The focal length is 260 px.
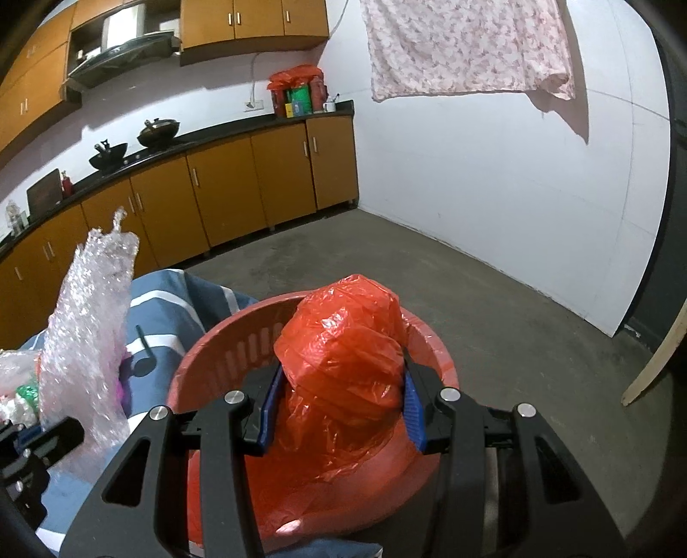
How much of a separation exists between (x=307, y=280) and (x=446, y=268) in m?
0.688

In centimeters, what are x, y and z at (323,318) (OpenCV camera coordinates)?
(-0.7, 1.4, 9.6)

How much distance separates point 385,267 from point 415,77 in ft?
3.437

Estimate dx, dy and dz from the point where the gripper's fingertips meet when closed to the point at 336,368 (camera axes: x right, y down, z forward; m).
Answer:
(-0.003, -0.007, -0.045)

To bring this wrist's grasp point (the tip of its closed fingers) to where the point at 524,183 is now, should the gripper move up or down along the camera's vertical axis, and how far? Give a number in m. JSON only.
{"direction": "up", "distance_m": 0.440}

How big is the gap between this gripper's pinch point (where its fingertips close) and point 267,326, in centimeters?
22.2

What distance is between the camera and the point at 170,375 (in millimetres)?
234

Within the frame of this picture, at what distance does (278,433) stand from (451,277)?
1202mm

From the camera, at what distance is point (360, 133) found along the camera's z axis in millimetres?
1660

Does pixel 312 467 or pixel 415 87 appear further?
pixel 415 87

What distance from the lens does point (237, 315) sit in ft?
0.991

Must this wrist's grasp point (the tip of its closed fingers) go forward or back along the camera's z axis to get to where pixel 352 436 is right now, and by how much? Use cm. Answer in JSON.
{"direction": "back", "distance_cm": 4.3}

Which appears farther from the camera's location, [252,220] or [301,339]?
[252,220]

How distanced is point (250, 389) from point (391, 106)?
1.656 metres

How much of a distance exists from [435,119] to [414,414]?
1.422 meters

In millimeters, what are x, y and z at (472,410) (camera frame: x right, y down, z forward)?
(39, 40, 66)

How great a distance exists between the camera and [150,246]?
1.307 metres

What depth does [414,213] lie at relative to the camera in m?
1.548

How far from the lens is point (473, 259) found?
4.163 feet

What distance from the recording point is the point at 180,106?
1.396 m

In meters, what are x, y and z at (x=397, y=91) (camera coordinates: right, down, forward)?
(0.305, -1.065, 1.198)

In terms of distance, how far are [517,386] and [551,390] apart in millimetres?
133

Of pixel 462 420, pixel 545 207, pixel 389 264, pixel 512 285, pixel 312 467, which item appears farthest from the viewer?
pixel 389 264

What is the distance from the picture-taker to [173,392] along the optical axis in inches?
7.98

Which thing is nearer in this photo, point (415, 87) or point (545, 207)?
point (545, 207)

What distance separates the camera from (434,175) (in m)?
1.292

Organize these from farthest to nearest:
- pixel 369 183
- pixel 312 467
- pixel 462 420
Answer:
pixel 369 183, pixel 312 467, pixel 462 420
